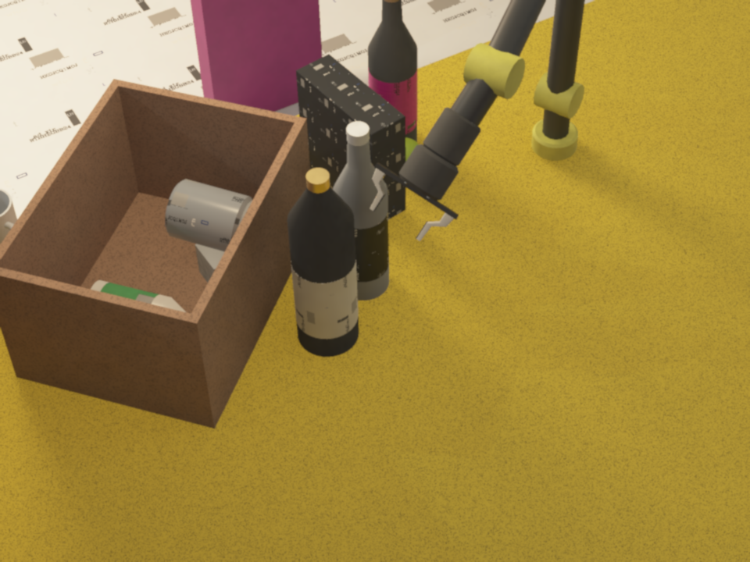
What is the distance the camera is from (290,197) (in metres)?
2.090

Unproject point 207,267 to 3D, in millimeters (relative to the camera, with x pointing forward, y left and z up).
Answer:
(2131, 243, 20)

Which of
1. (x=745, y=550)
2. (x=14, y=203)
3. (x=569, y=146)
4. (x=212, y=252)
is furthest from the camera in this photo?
(x=14, y=203)

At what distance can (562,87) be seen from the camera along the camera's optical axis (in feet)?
7.337

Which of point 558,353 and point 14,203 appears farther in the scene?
point 14,203

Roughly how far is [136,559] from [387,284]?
55.5 cm

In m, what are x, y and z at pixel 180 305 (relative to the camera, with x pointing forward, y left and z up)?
(2.137, 0.284, -0.036)

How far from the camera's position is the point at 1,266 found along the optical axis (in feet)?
6.279

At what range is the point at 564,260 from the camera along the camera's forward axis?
2187 millimetres

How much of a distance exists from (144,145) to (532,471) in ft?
2.525

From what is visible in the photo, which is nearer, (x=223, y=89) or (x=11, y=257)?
(x=11, y=257)

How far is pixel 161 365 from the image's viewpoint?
6.302ft

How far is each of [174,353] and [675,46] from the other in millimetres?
1111

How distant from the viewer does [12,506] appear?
1.912m

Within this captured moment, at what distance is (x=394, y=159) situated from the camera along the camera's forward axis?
2.168 m

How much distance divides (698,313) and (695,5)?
72.6 centimetres

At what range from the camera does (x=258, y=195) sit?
1978mm

